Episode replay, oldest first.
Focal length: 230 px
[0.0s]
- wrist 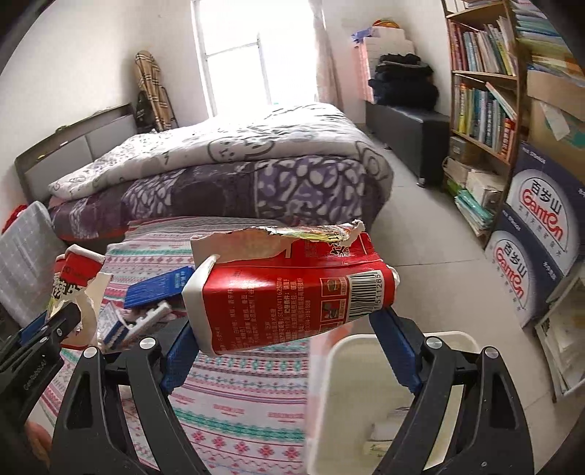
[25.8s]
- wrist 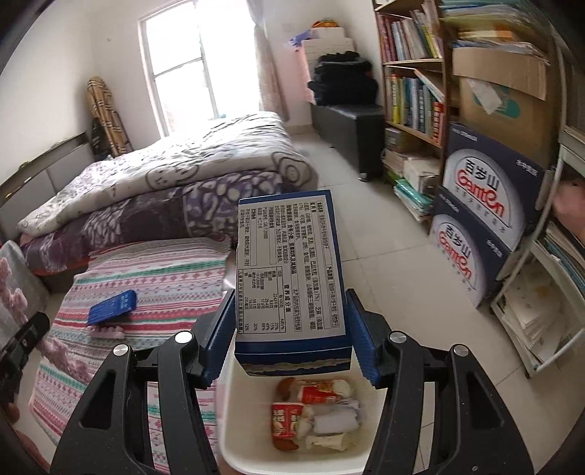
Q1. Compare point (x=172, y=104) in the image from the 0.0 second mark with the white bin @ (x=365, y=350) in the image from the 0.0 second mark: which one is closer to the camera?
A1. The white bin @ (x=365, y=350) in the image from the 0.0 second mark sits closer.

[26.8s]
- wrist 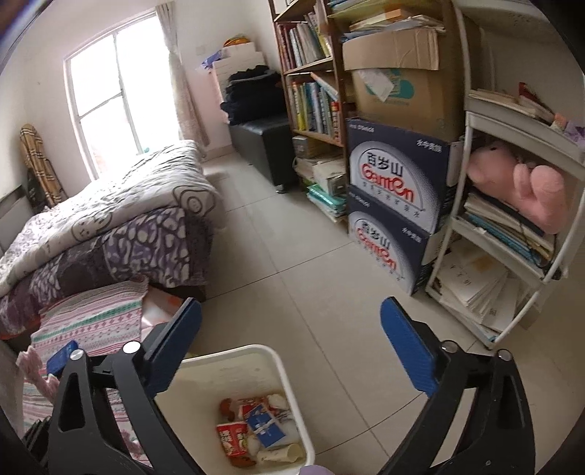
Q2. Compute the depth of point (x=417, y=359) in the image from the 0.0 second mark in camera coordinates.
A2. Its depth is about 0.063 m.

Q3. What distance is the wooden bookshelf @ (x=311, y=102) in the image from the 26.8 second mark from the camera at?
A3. 0.873 m, roughly.

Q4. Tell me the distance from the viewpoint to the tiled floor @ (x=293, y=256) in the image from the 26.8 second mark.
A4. 0.866 m, roughly.

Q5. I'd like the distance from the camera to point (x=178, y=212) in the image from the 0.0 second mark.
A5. 0.593 m from the camera.

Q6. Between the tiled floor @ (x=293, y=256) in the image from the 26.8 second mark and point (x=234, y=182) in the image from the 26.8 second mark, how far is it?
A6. 0.957 m or so.

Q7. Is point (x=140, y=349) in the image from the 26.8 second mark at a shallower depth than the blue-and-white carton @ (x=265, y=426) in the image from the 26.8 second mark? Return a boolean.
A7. True

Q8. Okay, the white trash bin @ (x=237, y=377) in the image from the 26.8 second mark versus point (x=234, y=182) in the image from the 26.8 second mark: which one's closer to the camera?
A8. Should be the white trash bin @ (x=237, y=377) in the image from the 26.8 second mark.

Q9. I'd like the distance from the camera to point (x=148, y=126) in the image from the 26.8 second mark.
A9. Roughly 1.923 m.

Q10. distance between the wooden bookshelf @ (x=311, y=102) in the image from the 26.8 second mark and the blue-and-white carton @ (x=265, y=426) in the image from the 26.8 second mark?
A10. 1.132 m

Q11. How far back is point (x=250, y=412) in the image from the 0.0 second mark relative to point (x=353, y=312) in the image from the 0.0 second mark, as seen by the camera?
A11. Around 0.117 m deeper.

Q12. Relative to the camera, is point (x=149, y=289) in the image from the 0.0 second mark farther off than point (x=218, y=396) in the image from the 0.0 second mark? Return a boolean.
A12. True

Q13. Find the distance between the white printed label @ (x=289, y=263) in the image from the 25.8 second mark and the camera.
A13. Roughly 0.115 m from the viewpoint.

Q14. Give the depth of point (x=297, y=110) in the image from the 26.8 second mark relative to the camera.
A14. The depth is 0.955 m.

